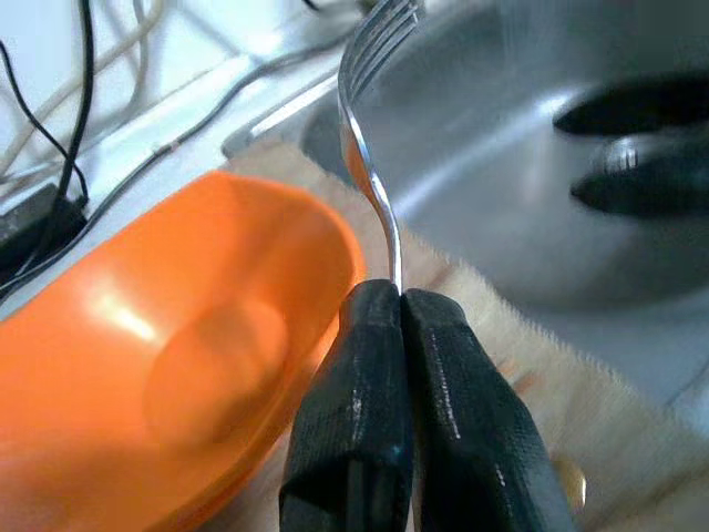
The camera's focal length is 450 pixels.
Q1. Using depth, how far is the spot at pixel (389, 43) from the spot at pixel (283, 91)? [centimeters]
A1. As the crow flies, the spot at pixel (389, 43) to the spot at pixel (283, 91) is 35.0 cm.

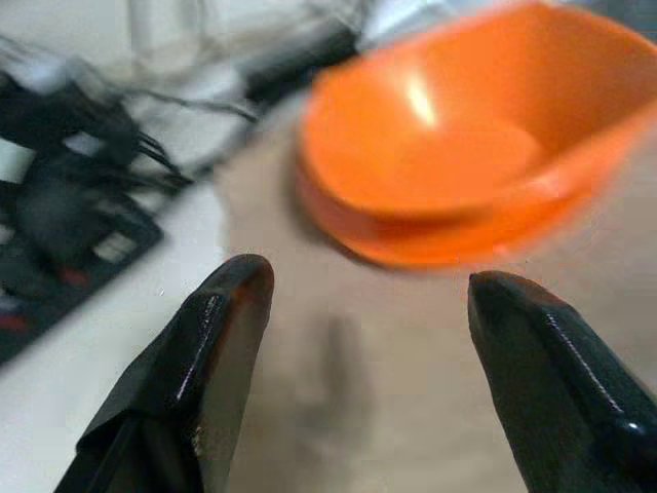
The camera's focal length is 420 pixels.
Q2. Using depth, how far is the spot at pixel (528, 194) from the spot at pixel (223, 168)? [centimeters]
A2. As the crow flies, the spot at pixel (528, 194) to the spot at pixel (223, 168) is 27.2 cm.

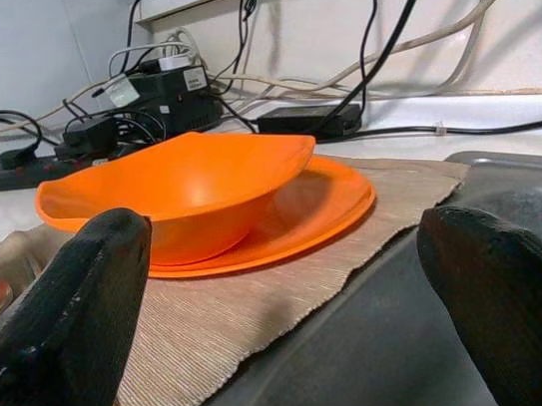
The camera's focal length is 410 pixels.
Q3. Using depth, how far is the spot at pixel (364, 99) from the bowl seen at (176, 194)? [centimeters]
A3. As the crow flies, the spot at pixel (364, 99) to the bowl seen at (176, 194) is 25.1 cm.

